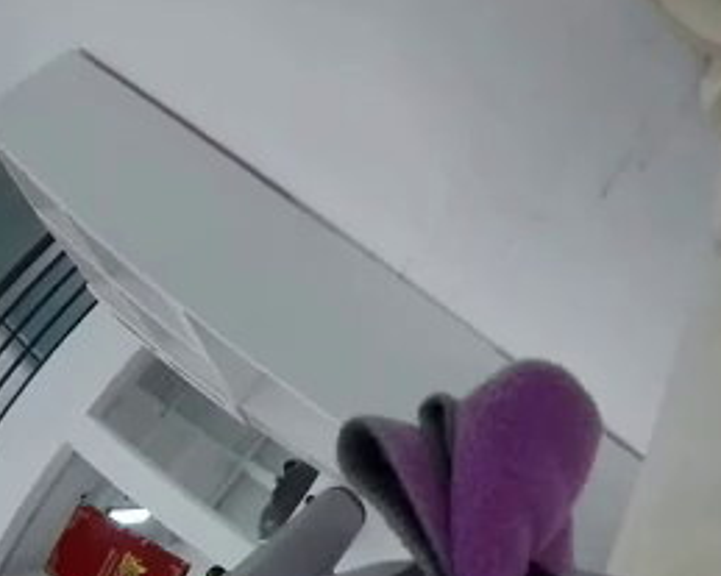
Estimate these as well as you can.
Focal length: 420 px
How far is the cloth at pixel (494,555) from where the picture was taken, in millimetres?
79 mm
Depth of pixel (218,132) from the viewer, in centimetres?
73 cm
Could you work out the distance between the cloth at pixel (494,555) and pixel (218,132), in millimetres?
779 mm
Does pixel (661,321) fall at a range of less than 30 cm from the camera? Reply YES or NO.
NO
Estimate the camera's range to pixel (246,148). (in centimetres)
71 cm
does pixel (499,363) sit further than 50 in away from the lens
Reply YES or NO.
NO
